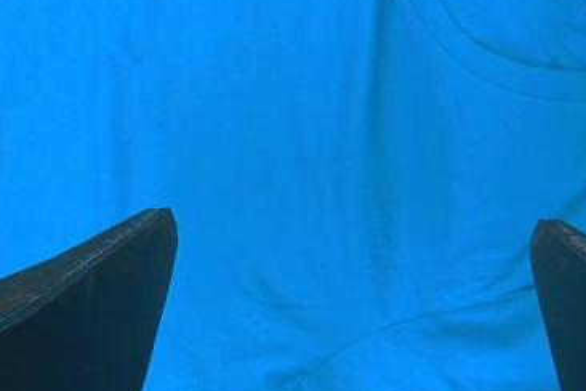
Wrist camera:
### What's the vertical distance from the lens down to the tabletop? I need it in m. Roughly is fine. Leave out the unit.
0.34

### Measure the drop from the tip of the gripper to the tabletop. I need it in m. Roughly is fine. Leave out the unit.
0.20

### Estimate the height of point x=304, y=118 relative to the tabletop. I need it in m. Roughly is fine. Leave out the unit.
0.00

